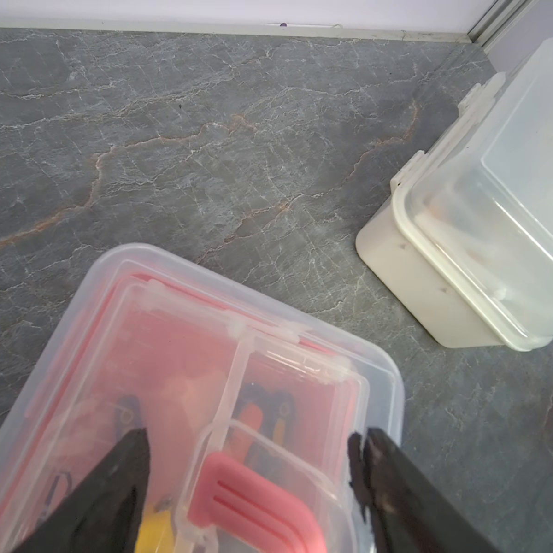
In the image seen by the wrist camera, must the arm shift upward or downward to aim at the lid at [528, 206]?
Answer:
up
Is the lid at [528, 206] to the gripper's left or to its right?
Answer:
right
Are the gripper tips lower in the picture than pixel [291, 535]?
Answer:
no
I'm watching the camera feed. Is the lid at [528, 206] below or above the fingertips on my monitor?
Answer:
above
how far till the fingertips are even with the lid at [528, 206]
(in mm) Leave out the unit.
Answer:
128
